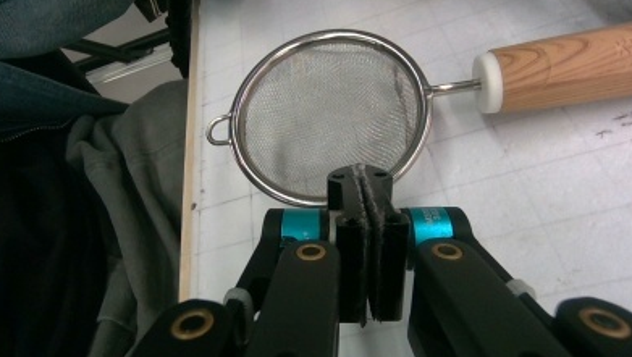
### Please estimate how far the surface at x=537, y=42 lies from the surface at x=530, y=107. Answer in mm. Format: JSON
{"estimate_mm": 21}

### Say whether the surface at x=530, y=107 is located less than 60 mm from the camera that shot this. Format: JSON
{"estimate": false}

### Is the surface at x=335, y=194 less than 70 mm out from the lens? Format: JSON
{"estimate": false}

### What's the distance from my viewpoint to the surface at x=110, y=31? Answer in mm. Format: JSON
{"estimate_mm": 1509}

